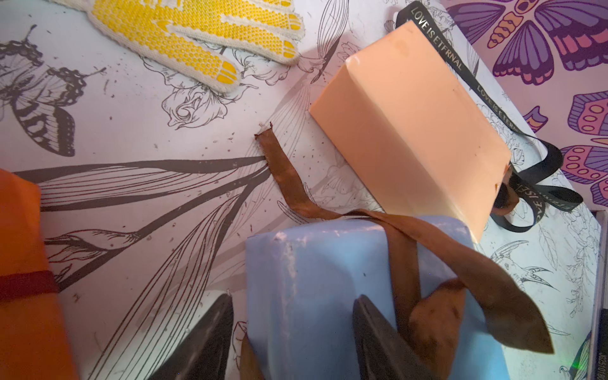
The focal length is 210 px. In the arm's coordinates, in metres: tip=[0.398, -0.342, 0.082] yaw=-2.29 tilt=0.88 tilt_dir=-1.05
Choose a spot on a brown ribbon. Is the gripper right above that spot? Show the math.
Brown ribbon: pixel (429, 319)
Where the gripper would land: (293, 307)
Gap right in the image ≈ 0.056 m
Gap up in the image ≈ -0.005 m
Image right, in the arm's axes = (cos(yaw), sin(yaw)) = (cos(-2.29), sin(-2.29)) = (-0.659, -0.752)
Image up, in the arm's axes = (-sin(yaw), cos(yaw)) = (0.752, -0.659)
Move = gap right × image right + gap up × image up = 0.056 × (-0.659, -0.752) + (-0.005) × (0.752, -0.659) = (-0.041, -0.039) m
Goal = tip + move = (0.398, -0.342) + (-0.041, -0.039) = (0.357, -0.381) m
Length of the move = √((-0.041)² + (-0.039)²) = 0.057 m
Lined up (within 0.02 m)? 0.057 ≥ 0.02, so no
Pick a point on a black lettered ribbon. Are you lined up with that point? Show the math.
Black lettered ribbon: pixel (410, 13)
Where the gripper would land: (293, 307)
Gap right in the image ≈ 0.212 m
Gap up in the image ≈ 0.360 m
Image right, in the arm's axes = (cos(yaw), sin(yaw)) = (cos(-2.29), sin(-2.29)) = (-0.659, -0.752)
Image up, in the arm's axes = (-sin(yaw), cos(yaw)) = (0.752, -0.659)
Move = gap right × image right + gap up × image up = 0.212 × (-0.659, -0.752) + 0.360 × (0.752, -0.659) = (0.131, -0.397) m
Goal = tip + move = (0.398, -0.342) + (0.131, -0.397) = (0.529, -0.739) m
Length of the move = √(0.131² + (-0.397)²) = 0.418 m
Lined up (within 0.02 m)? 0.418 ≥ 0.02, so no
